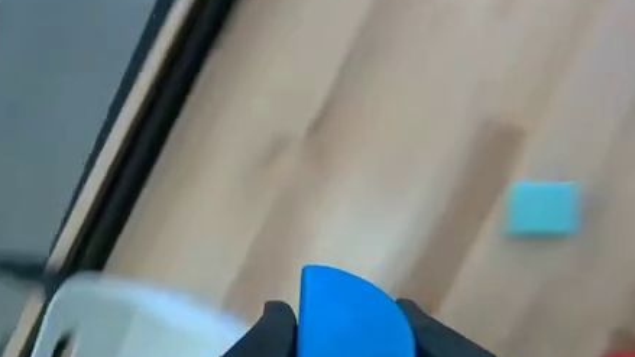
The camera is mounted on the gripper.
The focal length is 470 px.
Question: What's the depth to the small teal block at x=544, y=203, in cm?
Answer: The camera is 27.2 cm from the small teal block at x=544, y=203.

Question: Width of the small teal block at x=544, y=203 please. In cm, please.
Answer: Maybe 3.9 cm.

